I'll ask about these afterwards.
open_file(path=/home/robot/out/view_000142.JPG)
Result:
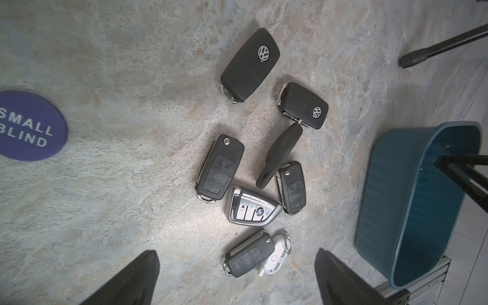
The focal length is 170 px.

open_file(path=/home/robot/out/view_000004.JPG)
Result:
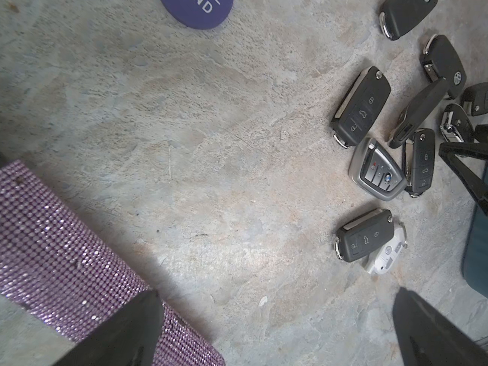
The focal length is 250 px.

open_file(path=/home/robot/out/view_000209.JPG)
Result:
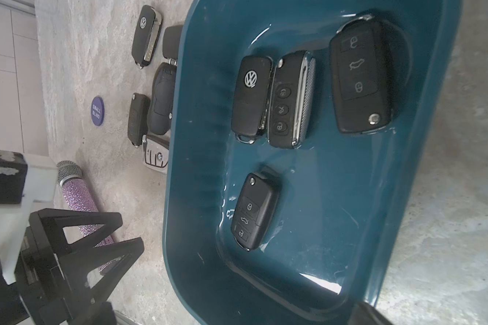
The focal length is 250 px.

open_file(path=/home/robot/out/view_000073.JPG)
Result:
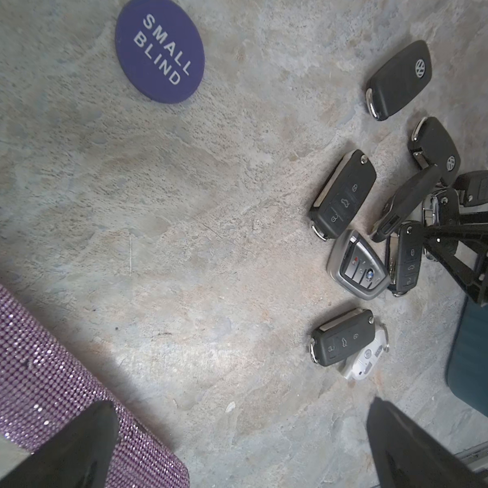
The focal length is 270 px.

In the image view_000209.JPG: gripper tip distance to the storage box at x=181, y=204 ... 0.13 m
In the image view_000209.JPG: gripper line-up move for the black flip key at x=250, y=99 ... Right: 0.02 m, then up: 0.05 m
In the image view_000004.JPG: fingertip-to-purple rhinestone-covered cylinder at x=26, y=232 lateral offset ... Left: 0.11 m
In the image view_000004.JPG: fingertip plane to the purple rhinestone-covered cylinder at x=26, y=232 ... 0.02 m
